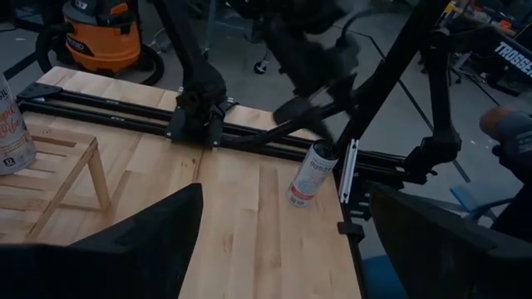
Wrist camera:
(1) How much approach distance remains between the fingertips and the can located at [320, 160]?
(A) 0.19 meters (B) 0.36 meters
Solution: B
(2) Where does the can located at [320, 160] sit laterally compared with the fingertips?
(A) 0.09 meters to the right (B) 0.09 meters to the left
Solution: A
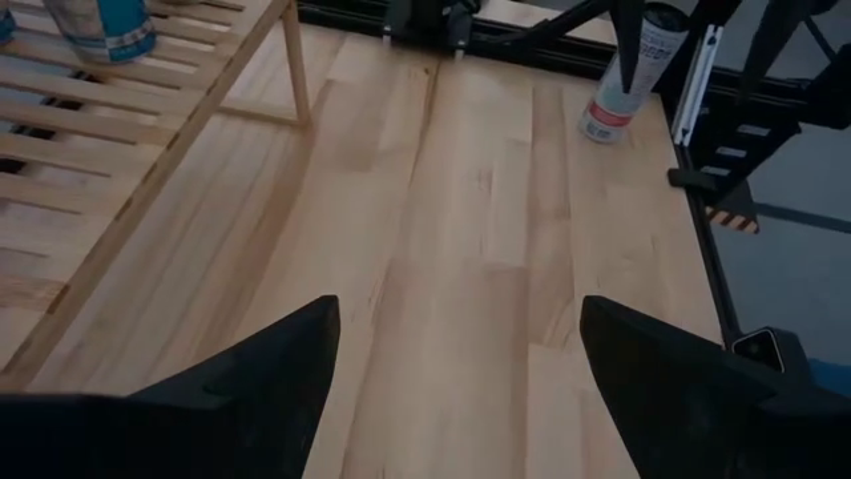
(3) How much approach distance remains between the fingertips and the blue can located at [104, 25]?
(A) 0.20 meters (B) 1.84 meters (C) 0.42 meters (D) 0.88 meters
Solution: A
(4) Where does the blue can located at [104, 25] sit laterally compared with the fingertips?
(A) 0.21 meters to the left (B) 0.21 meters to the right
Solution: A
